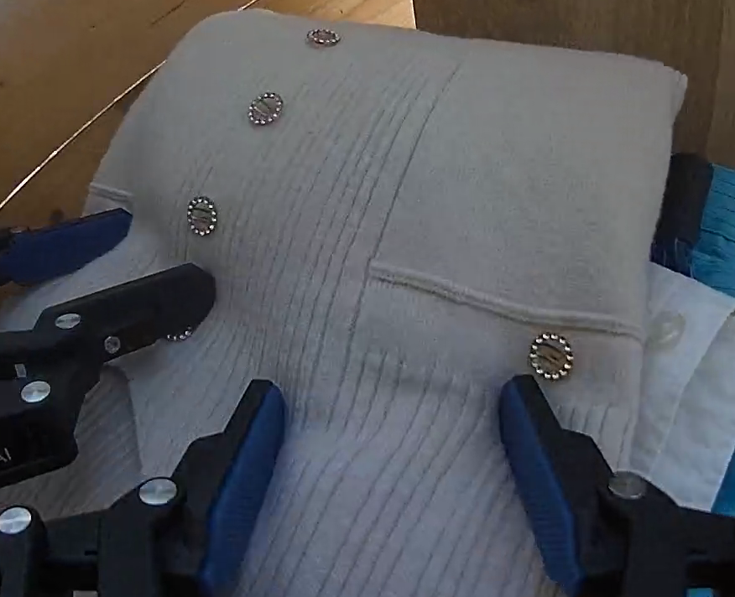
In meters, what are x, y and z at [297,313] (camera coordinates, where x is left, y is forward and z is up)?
(0.018, 0.130, -0.004)

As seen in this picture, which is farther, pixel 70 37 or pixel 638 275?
pixel 70 37

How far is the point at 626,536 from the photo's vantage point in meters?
0.07

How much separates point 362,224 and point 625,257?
6.5 cm

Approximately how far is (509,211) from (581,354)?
38mm

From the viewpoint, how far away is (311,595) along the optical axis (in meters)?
0.09

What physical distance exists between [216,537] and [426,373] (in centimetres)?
6.1

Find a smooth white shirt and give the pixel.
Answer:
(700, 377)

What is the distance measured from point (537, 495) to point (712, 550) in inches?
1.38

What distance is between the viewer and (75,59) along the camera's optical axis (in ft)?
0.79

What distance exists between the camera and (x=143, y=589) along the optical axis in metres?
0.06

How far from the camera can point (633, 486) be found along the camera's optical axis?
2.90 inches

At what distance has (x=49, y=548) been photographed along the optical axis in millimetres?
67

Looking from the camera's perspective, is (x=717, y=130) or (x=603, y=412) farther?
(x=717, y=130)

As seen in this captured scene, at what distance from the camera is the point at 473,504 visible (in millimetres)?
99

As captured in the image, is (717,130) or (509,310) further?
(717,130)

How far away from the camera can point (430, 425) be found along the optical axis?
112mm

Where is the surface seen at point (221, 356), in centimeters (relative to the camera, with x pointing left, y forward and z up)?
(4.0, 13.6, -1.6)
